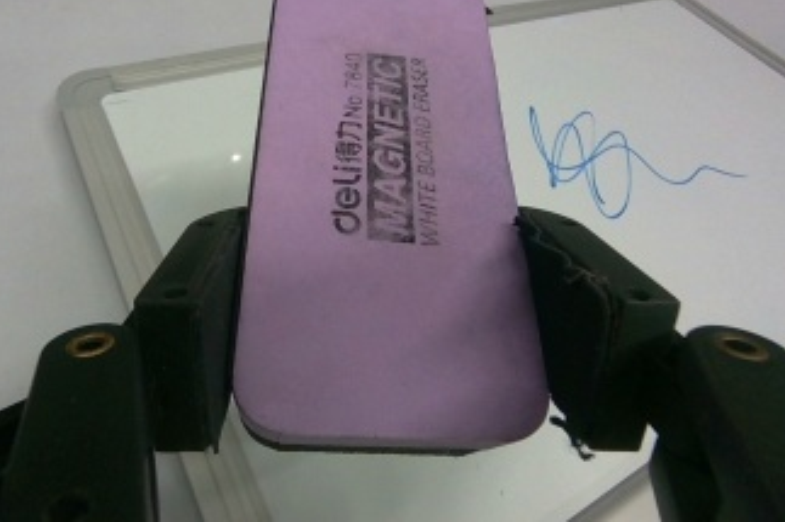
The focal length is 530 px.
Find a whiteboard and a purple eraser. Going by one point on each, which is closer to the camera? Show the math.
Whiteboard: pixel (676, 139), depth ≈ 29.4 cm
Purple eraser: pixel (390, 358), depth ≈ 7.9 cm
Comparison: 7.9 < 29.4
Closer: purple eraser
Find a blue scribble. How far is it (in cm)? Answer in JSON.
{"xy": [567, 166], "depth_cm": 26.4}
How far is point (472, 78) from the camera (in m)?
0.103
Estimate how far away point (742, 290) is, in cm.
23.3
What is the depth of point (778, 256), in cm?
25.1
